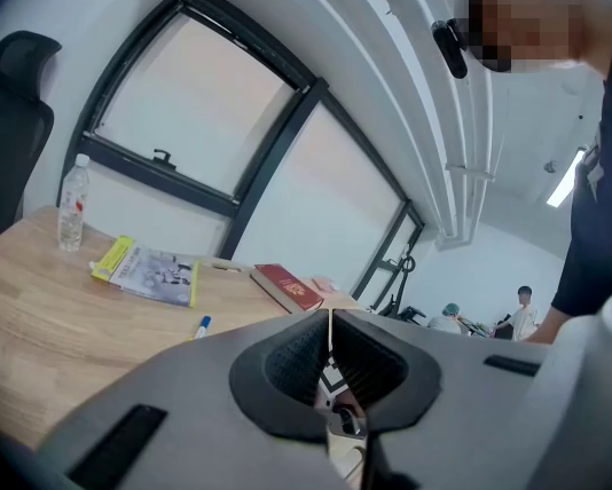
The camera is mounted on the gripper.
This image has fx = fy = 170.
From the lens, the point at x=382, y=237 is about 2019 millimeters away.
Looking through the camera, the point at x=385, y=110 is about 797 millimeters away.
The point at x=433, y=235 lies at roughly 2408 millimeters from the camera.
Between the point at x=386, y=135 and the point at x=412, y=213, the lens is nearest to the point at x=386, y=135.
